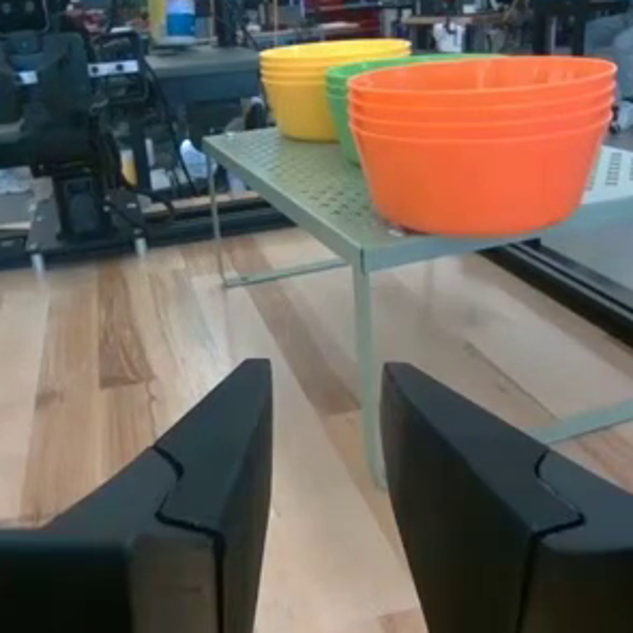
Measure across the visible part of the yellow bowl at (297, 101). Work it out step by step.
True size ≈ 4.1 cm
Edge pixels: (300, 84), (300, 138)
Apparent size = 138 - 84 = 54 px
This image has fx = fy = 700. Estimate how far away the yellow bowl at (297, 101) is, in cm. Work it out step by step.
Depth = focal length × true size / apparent size = 700 × 4.1 / 54 = 53.1 cm
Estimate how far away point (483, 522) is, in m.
0.068
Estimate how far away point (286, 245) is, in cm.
73.0
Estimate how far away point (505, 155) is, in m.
0.281
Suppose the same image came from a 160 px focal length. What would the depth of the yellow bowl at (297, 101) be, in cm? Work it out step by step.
Depth = focal length × true size / apparent size = 160 × 4.1 / 54 = 12.1 cm
